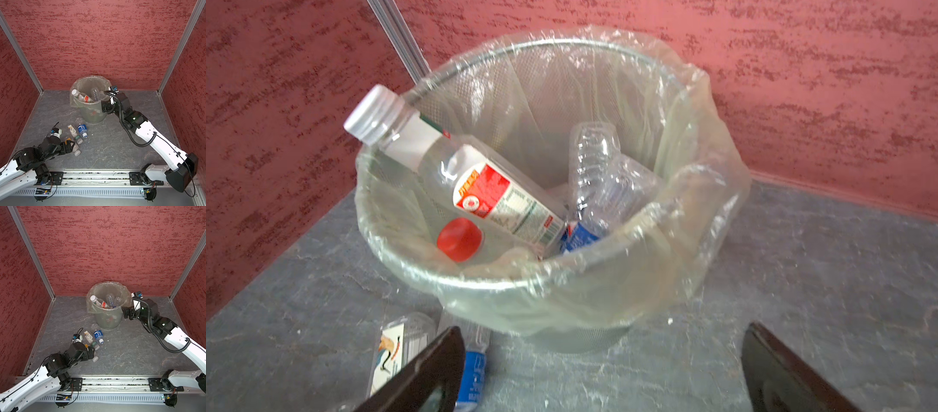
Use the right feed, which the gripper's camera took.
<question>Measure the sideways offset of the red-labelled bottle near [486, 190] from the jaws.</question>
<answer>Maybe 9.7 centimeters to the left.</answer>
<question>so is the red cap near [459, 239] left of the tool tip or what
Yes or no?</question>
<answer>yes</answer>
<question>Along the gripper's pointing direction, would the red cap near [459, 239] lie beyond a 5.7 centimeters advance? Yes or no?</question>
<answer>yes</answer>
